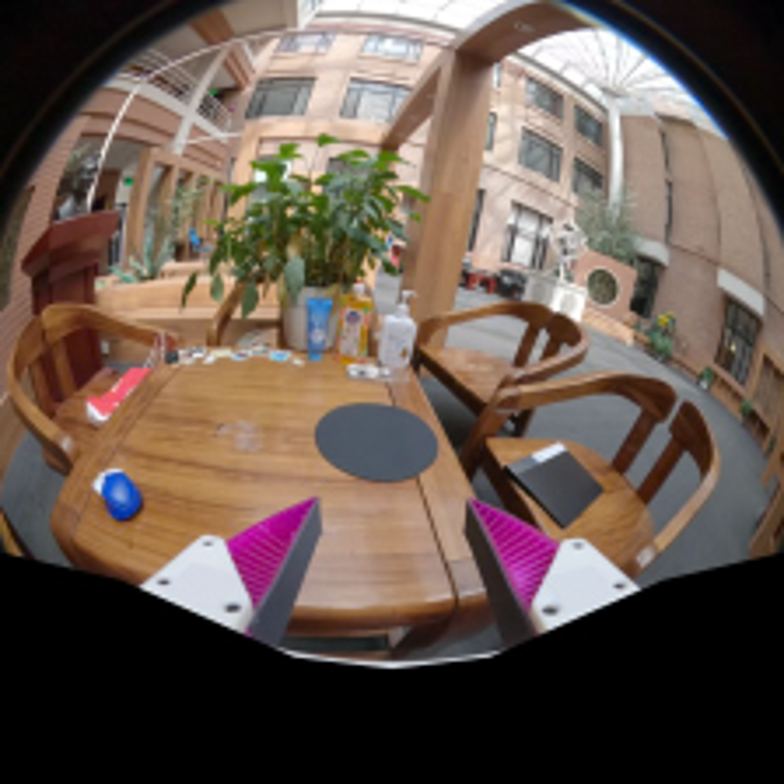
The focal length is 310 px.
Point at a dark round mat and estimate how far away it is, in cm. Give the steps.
Pixel: (376, 442)
Endpoints: (316, 442), (435, 442)
Span in pixels = 435 − 316 = 119 px
Real span ≈ 20.5 cm
Depth = focal length × real span ÷ span in pixels = 310 × 20.5 ÷ 119 = 53.4 cm
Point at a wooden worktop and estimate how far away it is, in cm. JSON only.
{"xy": [246, 439], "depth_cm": 45.7}
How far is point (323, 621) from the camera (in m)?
0.245
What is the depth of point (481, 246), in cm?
607.2
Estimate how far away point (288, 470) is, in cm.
41.9
